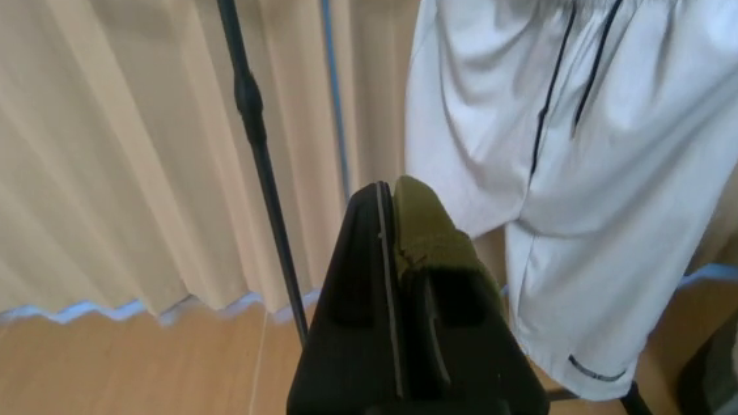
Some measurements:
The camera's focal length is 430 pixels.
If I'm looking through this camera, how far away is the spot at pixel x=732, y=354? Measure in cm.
76.0cm.
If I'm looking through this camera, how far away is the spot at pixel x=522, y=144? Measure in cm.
58.5cm.
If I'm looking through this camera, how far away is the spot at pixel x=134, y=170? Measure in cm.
96.3cm.
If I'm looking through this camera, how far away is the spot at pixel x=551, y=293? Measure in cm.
70.8cm.
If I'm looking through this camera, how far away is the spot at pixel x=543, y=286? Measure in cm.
72.5cm.
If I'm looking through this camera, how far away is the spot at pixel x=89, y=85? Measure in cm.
81.6cm.
